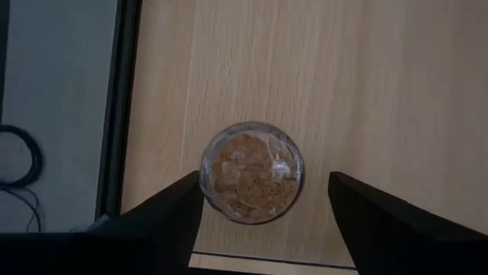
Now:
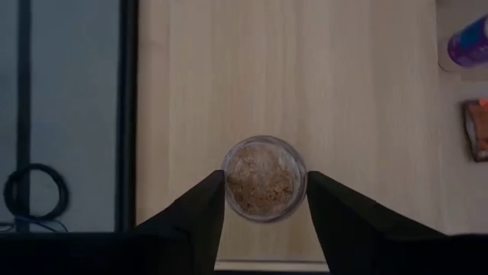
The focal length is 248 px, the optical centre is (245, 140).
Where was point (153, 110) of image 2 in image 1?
[152, 76]
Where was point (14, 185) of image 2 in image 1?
out of view
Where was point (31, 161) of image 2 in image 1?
[3, 122]
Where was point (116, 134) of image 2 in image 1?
[106, 99]
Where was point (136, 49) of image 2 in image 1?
[138, 2]
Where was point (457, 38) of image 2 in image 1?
out of view
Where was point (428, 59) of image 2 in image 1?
out of view
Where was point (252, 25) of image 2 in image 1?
out of view
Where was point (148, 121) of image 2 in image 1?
[145, 88]
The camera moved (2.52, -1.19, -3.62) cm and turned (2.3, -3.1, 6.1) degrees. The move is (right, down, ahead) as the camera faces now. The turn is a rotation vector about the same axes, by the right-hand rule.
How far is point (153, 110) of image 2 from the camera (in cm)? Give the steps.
Match in image 1: (152, 76)
Lens distortion: small
Corrected for the turn = (152, 76) rotated by (-2.3, 3.1, -6.1) degrees = (162, 97)
Disparity in y = 97 - 110 = -13 px
Pixels from centre = 97 - 140 = -43 px
Depth = (focal length × move down - pixels from centre × move ahead) / disparity = (248 × (-1.19) - (-43) × (-3.62)) / (-13) = (-295.12 - 155.66) / (-13) = -450.78 / (-13) = 34.7 cm
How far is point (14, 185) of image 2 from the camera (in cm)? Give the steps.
Match in image 1: out of view, so can't triangulate
Estimated depth ≈ 35.1 cm
